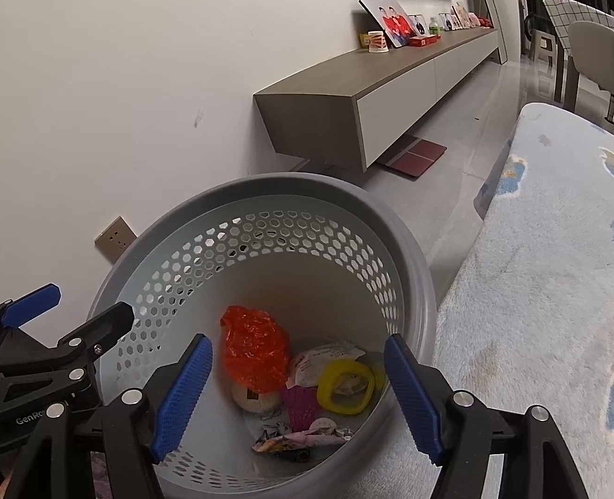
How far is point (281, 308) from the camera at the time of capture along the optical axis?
1.120 feet

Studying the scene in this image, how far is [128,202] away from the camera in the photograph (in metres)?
0.565

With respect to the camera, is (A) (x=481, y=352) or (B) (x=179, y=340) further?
(B) (x=179, y=340)

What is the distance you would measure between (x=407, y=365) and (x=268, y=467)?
0.300 metres

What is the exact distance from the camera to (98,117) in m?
0.438

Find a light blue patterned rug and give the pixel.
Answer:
(576, 303)

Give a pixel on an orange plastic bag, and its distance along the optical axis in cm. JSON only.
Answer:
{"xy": [254, 350], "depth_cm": 30.0}

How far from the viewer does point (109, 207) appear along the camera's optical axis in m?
0.531

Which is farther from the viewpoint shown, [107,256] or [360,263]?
[107,256]

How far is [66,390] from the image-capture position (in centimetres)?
7.1

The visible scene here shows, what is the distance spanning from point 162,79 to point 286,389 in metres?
0.665

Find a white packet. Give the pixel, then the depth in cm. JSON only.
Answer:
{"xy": [320, 360], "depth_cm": 34.1}

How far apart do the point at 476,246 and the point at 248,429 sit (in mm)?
354

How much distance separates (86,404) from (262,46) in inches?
33.72

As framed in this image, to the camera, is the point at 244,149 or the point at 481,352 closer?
the point at 481,352

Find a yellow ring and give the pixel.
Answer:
(345, 386)

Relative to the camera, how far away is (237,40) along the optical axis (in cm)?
59.1

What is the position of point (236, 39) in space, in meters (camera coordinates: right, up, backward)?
(-0.178, 0.556, -0.587)

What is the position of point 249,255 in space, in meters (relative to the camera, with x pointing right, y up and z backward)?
(-0.062, -0.006, -0.307)

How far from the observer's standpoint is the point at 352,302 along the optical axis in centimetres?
28.1

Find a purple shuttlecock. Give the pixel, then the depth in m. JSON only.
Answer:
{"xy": [300, 404], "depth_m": 0.322}

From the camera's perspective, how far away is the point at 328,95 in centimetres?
57.0
